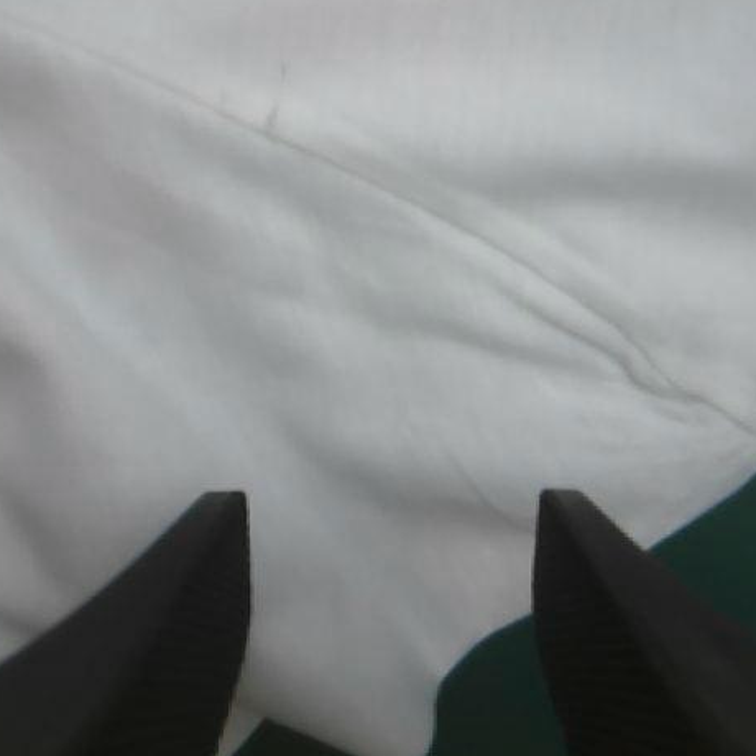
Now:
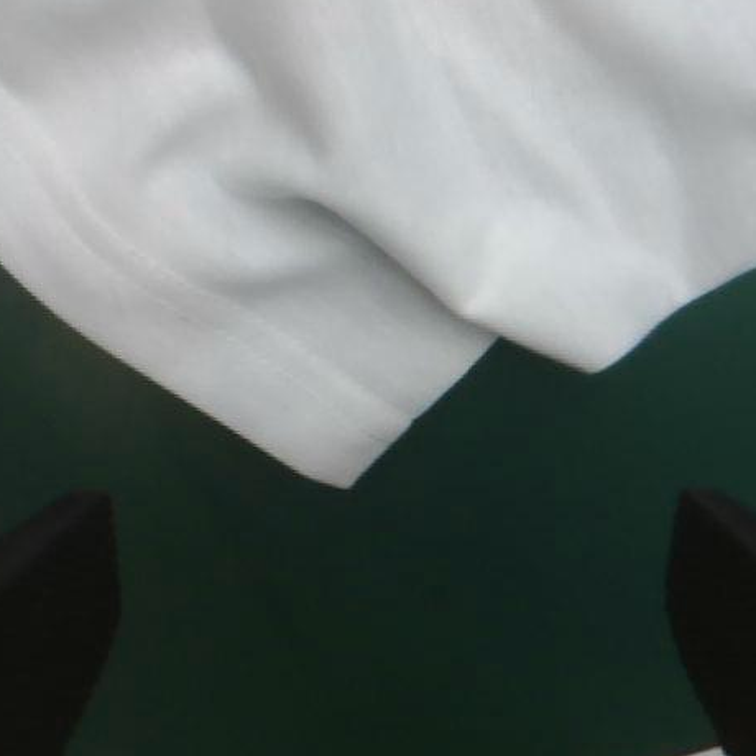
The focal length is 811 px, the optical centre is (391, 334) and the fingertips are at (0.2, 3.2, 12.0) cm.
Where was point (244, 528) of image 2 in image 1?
out of view
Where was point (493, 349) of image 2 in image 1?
[260, 729]
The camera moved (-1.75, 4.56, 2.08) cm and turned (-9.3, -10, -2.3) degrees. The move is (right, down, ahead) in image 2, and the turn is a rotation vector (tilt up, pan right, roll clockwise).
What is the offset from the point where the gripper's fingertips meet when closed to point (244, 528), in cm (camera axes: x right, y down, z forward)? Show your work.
Same point in image 1: out of view, so can't triangulate
Depth ≈ 17.0 cm
Right of the camera = (x − centre x) × depth / focal length = (244 − 391) × 17.0 / 811 = -3.1 cm
Down from the camera = (y − centre y) × depth / focal length = (528 − 334) × 17.0 / 811 = 4.1 cm
Offset = (right, down, depth) − fingertips = (-3.1, 4.1, 17.0) − (0.2, 3.2, 12.0) = (-3.3, 0.9, 5.0) cm
Between the fingers? no
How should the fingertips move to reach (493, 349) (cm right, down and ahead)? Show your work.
Same point in image 1: (260, 729)
Lens distortion: small
Corrected for the turn = (260, 729) rotated by (9.3, 10, 2.3) degrees = (394, 570)
Shift in y = 570 − 349 = 221 px
Pixels from centre = 570 − 334 = 236 px
Depth = (focal length × move down − pixels from centre × move ahead) / shift = (811 × 4.56 − 236 × 2.08) / 221 = (3698.16 − 490.88) / 221 = 3207.28 / 221 = 14.5 cm
Right of the camera = (x − centre x) × depth / focal length = (493 − 391) × 14.5 / 811 = 1.8 cm
Down from the camera = (y − centre y) × depth / focal length = (349 − 334) × 14.5 / 811 = 0.3 cm
Offset = (right, down, depth) − fingertips = (1.8, 0.3, 14.5) − (0.2, 3.2, 12.0) = (1.6, -2.9, 2.5) cm
Between the fingers? no
